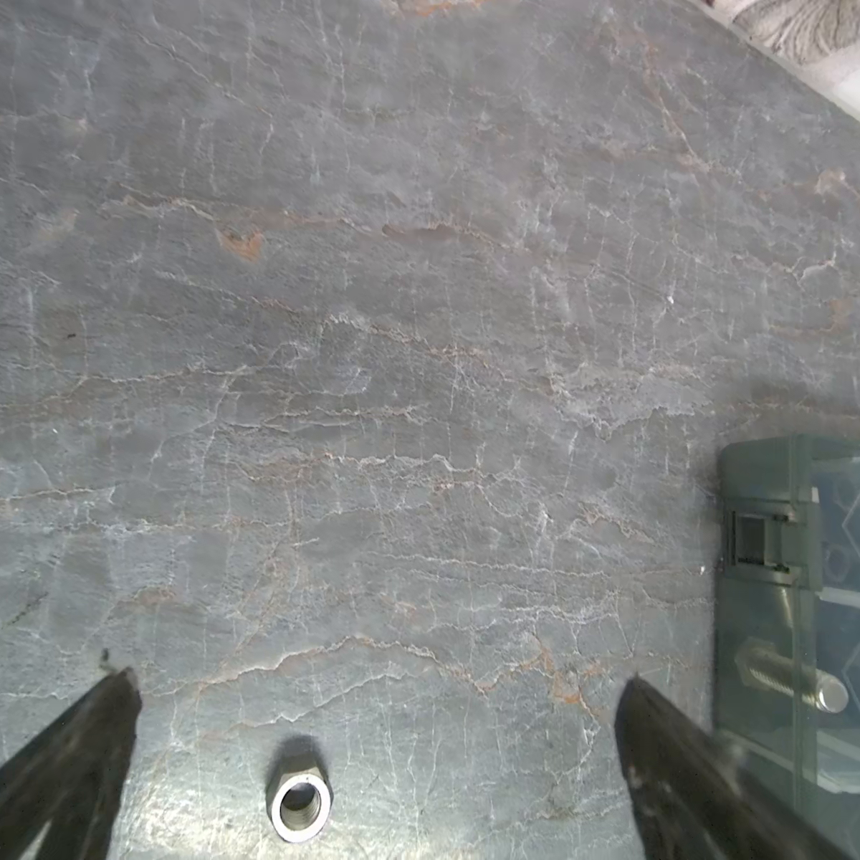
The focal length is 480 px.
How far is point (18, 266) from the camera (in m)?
0.190
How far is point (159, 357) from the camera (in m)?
0.201
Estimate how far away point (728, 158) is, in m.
0.303
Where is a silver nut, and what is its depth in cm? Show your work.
Pixel: (299, 792)
Endpoints: (268, 800), (331, 796)
Span in pixels = sqrt((331 - 268)**2 + (800 - 796)**2) = 63 px
Real span ~ 2.6 cm
Distance = focal length * real span / span in pixels = 480 * 2.6 / 63 = 19.8 cm
